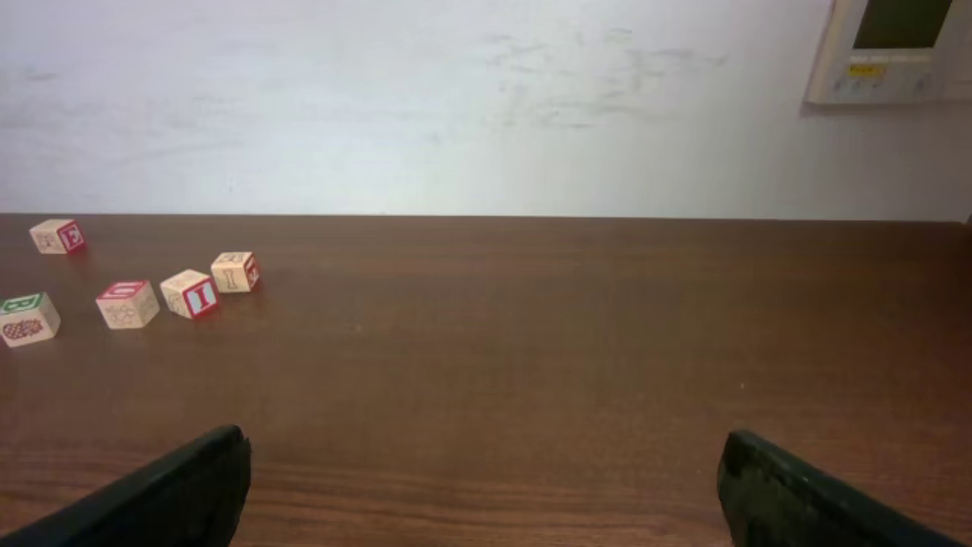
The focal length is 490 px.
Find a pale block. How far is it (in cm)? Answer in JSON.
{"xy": [28, 313], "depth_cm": 39.9}
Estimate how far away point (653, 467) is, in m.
0.297
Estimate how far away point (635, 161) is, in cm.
59.0
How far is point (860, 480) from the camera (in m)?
0.287
